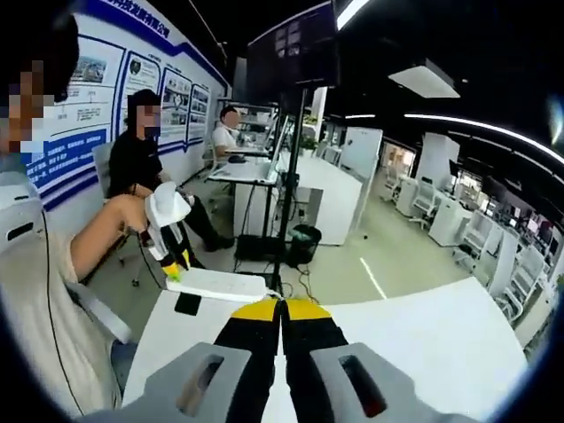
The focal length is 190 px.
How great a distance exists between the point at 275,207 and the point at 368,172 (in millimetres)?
1109

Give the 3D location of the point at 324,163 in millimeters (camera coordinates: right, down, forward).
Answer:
(566, -645, 2417)

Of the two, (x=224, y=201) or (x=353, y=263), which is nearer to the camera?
(x=353, y=263)

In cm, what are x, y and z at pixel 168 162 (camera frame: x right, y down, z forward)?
(-163.7, -71.5, 229.3)

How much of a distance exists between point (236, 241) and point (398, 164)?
5.17 meters

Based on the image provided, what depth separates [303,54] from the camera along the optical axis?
0.47 metres

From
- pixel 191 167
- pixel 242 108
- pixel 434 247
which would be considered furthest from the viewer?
pixel 242 108

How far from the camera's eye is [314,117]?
2828 millimetres

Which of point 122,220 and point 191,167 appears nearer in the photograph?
point 122,220

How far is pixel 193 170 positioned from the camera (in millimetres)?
3336

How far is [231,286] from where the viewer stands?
0.37 metres

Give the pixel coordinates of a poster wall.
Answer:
(113, 88)

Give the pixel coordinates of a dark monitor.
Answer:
[294,43]

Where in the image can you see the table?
(423, 340)

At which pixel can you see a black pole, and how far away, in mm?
[288,190], 856 mm

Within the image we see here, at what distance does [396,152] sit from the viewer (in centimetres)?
461.9

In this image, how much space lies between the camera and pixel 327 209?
1788 millimetres

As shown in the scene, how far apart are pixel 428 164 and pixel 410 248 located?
4.29m

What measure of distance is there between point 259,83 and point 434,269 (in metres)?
2.74

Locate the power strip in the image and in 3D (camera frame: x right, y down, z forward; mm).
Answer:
(219, 285), at (-135, 159, 365)

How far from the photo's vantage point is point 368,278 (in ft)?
5.18

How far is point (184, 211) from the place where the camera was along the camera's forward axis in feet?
1.03
